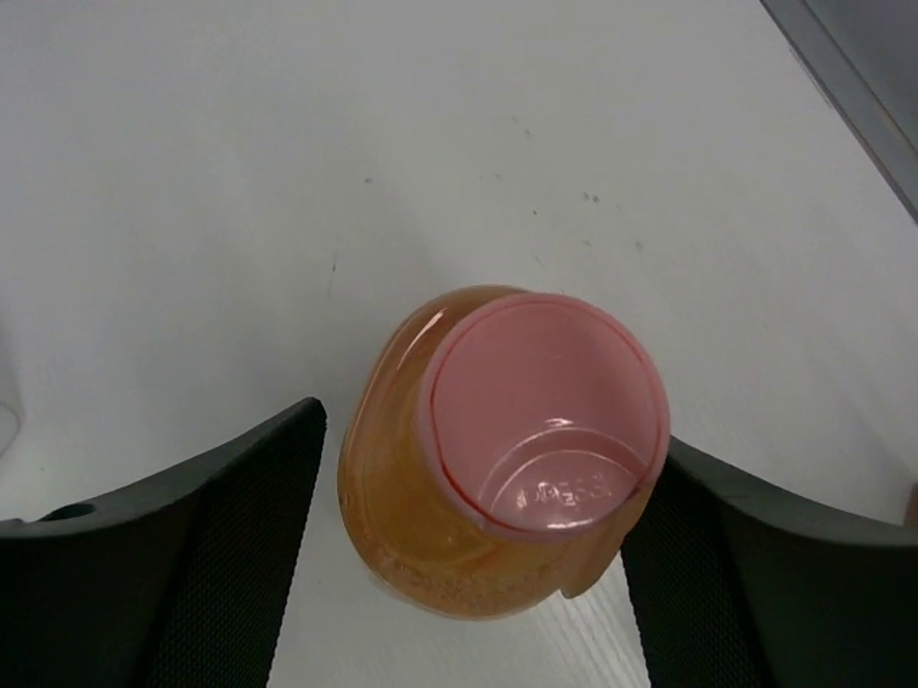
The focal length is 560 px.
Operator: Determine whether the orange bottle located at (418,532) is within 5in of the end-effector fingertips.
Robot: yes
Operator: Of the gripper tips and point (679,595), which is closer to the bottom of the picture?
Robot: point (679,595)
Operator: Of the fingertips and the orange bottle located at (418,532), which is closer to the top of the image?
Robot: the fingertips
